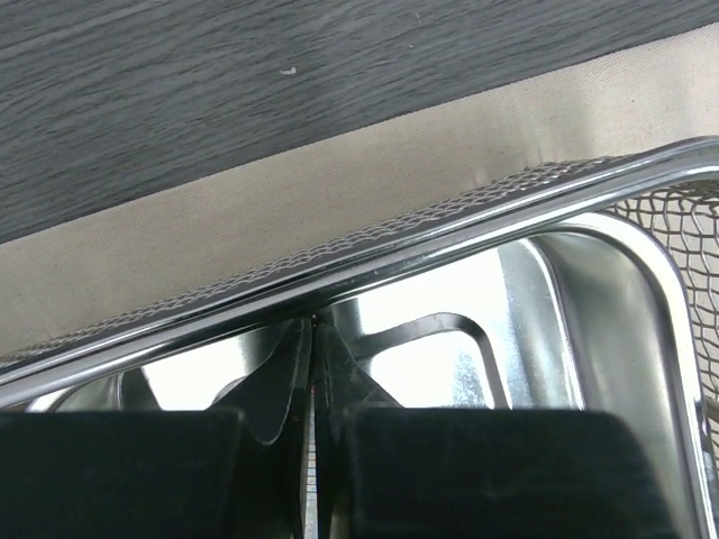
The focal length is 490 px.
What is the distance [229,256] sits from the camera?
149 millimetres

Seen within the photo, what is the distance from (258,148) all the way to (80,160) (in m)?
0.05

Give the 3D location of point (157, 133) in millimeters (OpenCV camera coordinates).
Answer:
(-61, -41, 141)

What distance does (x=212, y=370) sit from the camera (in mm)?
147

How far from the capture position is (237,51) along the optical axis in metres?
0.14

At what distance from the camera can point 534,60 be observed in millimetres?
150

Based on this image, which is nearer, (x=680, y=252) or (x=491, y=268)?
(x=680, y=252)

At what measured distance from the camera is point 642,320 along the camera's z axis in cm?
12.8

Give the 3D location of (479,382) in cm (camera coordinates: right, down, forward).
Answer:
(3.8, 3.7, 16.1)

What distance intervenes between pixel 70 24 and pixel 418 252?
12.4 centimetres

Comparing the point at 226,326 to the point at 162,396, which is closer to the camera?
the point at 226,326

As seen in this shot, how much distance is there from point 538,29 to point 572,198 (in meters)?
0.09

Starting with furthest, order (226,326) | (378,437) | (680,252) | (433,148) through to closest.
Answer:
1. (433,148)
2. (680,252)
3. (226,326)
4. (378,437)

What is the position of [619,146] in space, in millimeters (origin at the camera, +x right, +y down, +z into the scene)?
(80, -38, 157)

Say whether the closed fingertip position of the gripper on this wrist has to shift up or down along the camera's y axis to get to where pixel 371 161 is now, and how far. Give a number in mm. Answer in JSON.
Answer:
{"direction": "up", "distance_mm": 52}

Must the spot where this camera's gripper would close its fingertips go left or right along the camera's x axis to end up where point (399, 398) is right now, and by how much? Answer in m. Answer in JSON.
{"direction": "right", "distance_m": 0.028}

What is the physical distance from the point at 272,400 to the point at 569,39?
5.39 inches

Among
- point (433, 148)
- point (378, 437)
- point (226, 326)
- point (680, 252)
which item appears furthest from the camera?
point (433, 148)

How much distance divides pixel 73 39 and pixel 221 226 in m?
0.07

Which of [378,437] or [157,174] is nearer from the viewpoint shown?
[378,437]

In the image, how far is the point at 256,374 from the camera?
0.10m

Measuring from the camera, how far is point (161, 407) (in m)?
0.15

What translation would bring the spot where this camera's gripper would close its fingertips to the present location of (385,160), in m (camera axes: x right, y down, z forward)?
(0.023, -0.052, 0.001)

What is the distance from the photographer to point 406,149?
0.15 meters

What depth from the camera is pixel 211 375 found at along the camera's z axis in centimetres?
14.7

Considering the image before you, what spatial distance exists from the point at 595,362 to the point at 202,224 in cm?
12.7

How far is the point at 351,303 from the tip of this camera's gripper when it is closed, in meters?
0.01
